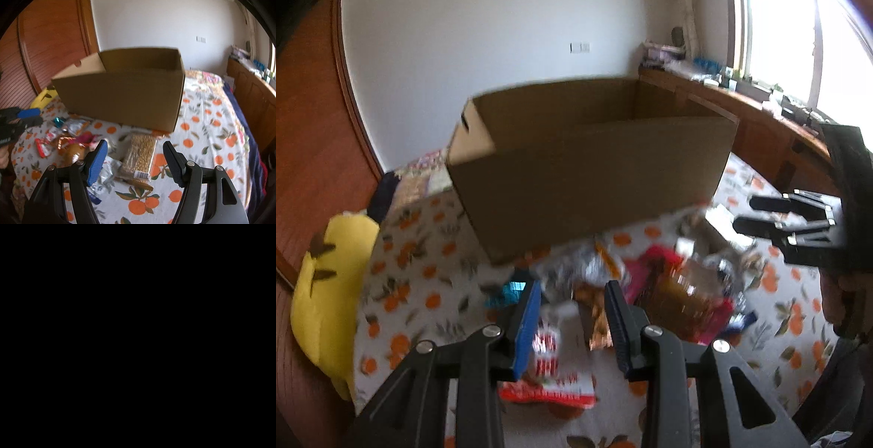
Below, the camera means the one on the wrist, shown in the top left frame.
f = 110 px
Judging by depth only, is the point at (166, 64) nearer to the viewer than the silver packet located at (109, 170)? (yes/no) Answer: no
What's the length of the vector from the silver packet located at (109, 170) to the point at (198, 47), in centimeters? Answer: 201.4 cm
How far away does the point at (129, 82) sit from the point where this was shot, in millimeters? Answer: 145 mm
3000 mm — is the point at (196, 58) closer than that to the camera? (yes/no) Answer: yes
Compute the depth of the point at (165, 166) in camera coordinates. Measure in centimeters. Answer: 15.2 cm
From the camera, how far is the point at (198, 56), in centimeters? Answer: 141.2 cm
